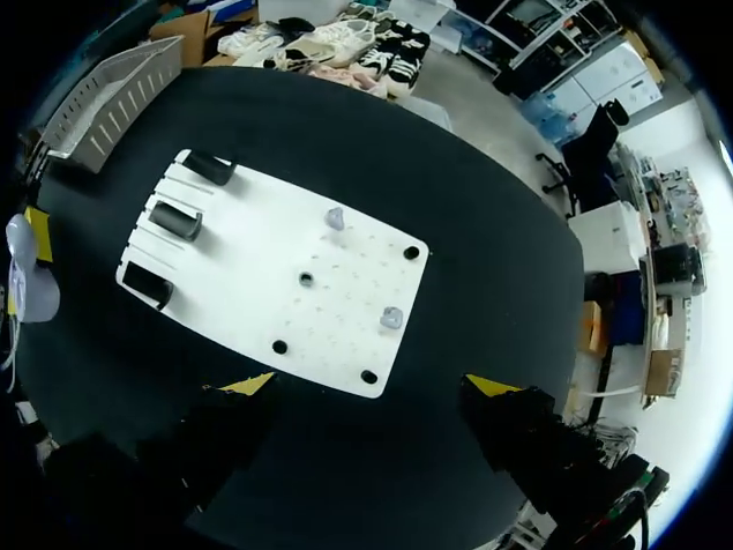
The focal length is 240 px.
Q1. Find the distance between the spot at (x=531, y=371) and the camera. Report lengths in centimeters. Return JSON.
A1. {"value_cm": 27.0}

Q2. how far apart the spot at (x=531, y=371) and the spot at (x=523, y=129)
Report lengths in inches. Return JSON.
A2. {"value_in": 97.8}

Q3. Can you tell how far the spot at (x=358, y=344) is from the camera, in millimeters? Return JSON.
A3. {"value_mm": 207}

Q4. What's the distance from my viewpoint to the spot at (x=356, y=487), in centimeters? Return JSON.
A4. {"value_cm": 18.5}

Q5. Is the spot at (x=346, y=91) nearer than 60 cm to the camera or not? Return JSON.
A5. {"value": true}

